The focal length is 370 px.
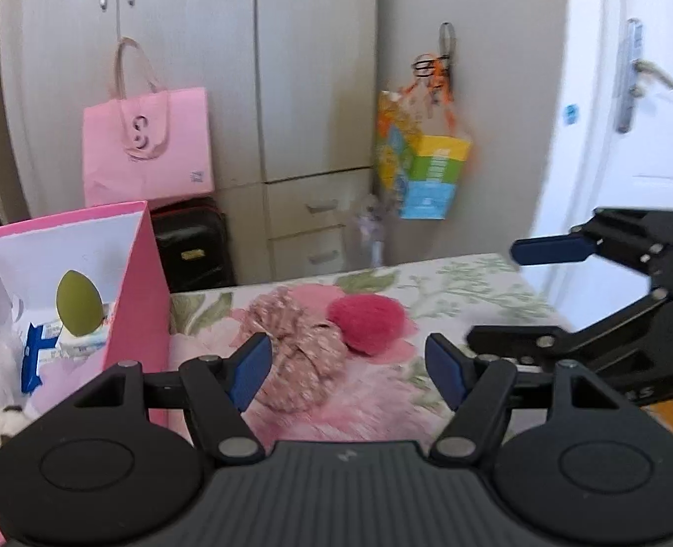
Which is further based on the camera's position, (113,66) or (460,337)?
(113,66)

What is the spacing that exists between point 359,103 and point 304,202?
340 millimetres

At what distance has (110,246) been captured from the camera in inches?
11.72

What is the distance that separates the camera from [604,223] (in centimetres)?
18.8

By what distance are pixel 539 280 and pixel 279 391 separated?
0.584 m

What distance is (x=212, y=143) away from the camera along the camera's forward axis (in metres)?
0.890

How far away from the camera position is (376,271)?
406 millimetres

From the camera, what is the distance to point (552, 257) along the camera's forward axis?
0.201m

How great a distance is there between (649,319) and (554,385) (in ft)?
0.267

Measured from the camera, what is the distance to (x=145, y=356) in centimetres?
21.5

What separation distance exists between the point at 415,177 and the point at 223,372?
653mm

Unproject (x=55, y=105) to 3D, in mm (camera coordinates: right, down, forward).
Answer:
(-700, -402, 646)

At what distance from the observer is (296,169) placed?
1.029 m

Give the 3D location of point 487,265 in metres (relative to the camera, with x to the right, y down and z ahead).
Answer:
(0.184, -0.009, 0.425)

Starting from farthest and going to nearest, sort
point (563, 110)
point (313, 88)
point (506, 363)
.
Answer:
point (313, 88), point (563, 110), point (506, 363)

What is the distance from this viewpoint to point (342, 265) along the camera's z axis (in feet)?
4.221

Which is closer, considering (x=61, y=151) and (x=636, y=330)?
(x=636, y=330)

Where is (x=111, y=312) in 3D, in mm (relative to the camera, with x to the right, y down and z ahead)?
(-185, 34, 263)

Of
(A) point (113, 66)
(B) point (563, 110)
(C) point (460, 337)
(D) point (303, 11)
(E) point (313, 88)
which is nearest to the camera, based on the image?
(C) point (460, 337)

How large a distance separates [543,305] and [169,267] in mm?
735

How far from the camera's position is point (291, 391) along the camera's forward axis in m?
0.249

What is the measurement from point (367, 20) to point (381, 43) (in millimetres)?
95

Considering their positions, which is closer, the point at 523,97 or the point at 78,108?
the point at 523,97
